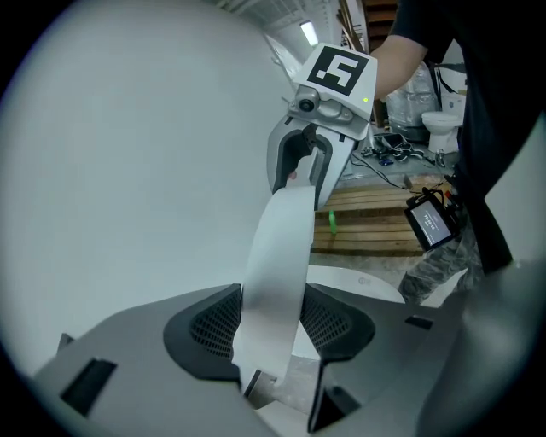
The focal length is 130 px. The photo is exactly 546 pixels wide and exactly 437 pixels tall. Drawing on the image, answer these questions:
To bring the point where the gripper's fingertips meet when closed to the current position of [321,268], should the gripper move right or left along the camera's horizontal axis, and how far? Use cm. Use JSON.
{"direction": "right", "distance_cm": 21.2}

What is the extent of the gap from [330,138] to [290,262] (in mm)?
140

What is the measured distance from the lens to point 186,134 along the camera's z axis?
0.366 metres

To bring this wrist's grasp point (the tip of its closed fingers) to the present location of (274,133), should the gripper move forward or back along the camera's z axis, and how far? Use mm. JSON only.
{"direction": "forward", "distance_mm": 47}

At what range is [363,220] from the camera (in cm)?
101.7

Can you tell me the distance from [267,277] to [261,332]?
0.047m

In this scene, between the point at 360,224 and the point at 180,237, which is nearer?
the point at 180,237

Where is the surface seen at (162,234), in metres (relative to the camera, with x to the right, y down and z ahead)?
(-0.325, 0.044, 0.313)

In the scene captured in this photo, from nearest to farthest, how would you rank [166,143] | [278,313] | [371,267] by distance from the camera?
[278,313], [166,143], [371,267]

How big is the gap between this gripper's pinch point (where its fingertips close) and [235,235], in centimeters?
46.5

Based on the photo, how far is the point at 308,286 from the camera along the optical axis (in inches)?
3.43

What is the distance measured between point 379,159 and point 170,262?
194.3 cm

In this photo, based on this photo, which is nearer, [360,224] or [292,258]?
[292,258]

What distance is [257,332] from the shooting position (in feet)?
0.274

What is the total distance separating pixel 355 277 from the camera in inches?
18.00

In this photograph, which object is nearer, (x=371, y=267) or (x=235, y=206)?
(x=235, y=206)

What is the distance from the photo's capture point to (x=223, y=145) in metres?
0.503

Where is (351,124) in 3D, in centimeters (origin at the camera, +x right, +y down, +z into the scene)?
(8.7, -10.5, 11.0)

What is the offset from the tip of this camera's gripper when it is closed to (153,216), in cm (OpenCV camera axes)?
(-35.1, -6.2, 18.4)

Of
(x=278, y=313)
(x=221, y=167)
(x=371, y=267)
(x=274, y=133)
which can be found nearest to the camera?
(x=278, y=313)

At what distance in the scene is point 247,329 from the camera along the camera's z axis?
0.085 m

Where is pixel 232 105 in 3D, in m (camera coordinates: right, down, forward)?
(-0.210, -0.601, 0.532)

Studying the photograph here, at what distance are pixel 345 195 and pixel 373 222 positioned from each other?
377 mm

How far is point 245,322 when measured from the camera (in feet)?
0.284

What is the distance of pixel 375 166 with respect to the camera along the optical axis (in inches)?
45.22

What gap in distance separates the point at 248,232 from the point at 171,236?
0.339m

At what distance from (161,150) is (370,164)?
1776 mm
